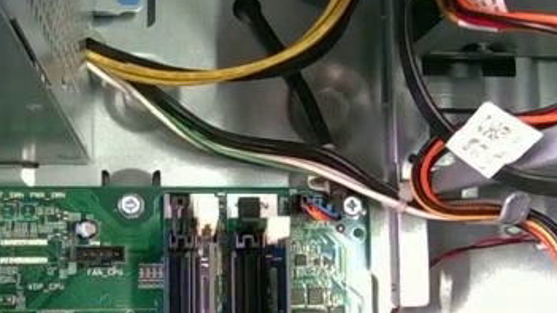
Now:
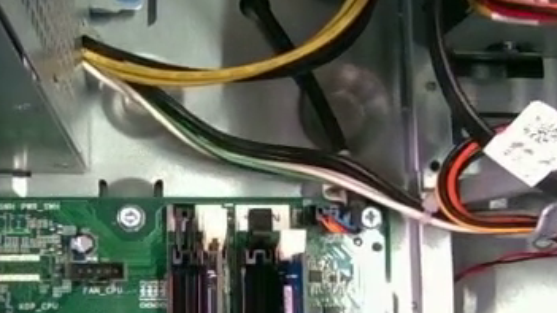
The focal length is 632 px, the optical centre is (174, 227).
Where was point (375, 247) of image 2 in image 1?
[356, 233]
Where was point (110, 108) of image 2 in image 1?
[111, 104]
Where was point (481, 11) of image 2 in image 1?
[450, 18]
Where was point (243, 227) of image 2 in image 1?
[234, 215]
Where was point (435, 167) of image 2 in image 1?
[412, 160]
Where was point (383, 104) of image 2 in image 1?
[366, 100]
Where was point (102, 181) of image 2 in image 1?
[104, 172]
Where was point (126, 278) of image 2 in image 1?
[126, 261]
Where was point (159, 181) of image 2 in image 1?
[157, 172]
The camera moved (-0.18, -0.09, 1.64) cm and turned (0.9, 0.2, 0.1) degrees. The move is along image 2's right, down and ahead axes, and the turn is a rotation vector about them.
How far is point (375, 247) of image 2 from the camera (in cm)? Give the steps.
Match in image 1: (356, 233)
Lens distortion: small
With the camera's turn undone = (356, 233) rotated by (-0.9, -0.2, -0.1) degrees = (354, 243)
Shift in x = 354 - 375 = -21 px
Pixels from centre = 354 - 174 = 180 px
Depth = (focal length * move right - pixels from centre * move ahead) / shift = (632 * (-0.18) - 180 * 1.64) / (-21) = (-113.76 - 295.2) / (-21) = -408.96 / (-21) = 19.5 cm
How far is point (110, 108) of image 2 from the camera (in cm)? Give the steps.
Match in image 1: (111, 104)
Lens distortion: small
With the camera's turn undone = (111, 104) rotated by (-0.9, -0.2, -0.1) degrees = (109, 114)
Shift in y = 114 - 108 = 6 px, too small to triangulate
Estimated depth ≈ 20.1 cm
